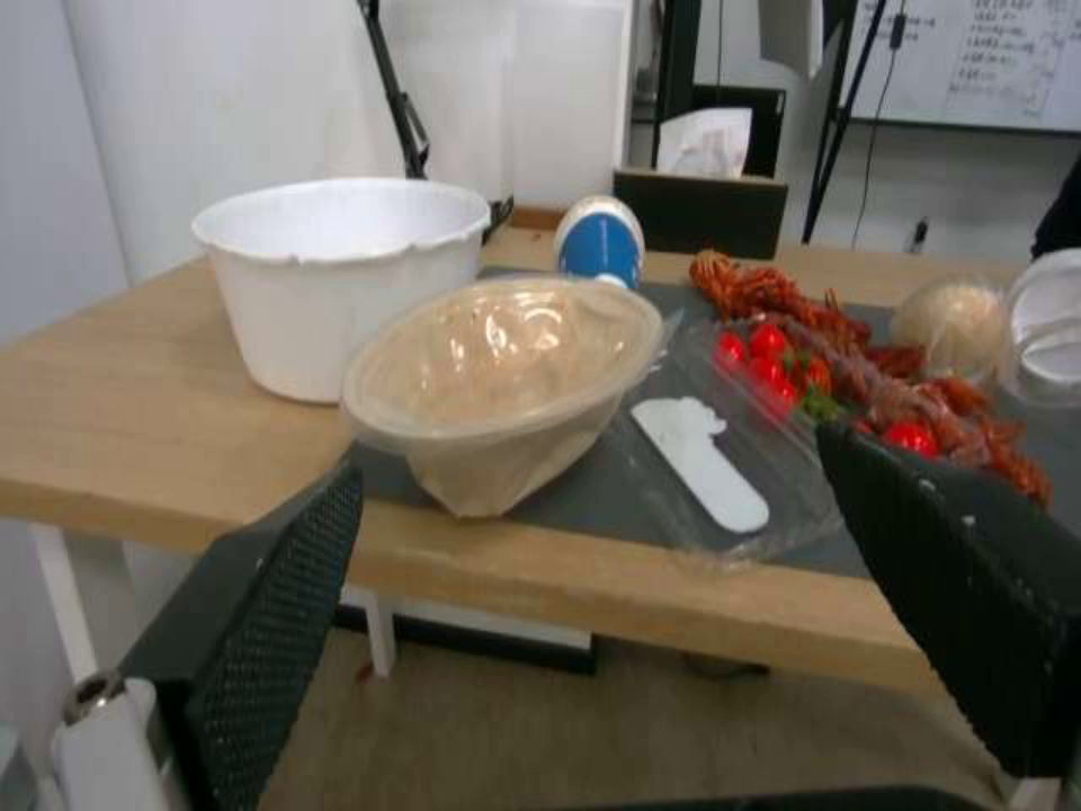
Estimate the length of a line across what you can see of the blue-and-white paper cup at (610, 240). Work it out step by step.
Physical size ≈ 8.3 cm
Edge pixels: (558, 228), (644, 248)
Size in pixels = sqrt((644 - 558)^2 + (248 - 228)^2) = 88 px
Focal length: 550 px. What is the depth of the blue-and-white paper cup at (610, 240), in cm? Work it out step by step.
Depth = focal length * physical size / size in pixels = 550 * 8.3 / 88 = 51.9 cm
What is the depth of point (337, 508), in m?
0.106
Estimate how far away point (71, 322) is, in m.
0.508
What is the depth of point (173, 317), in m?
0.527
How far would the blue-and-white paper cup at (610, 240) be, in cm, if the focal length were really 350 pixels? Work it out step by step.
Depth = focal length * physical size / size in pixels = 350 * 8.3 / 88 = 33.0 cm
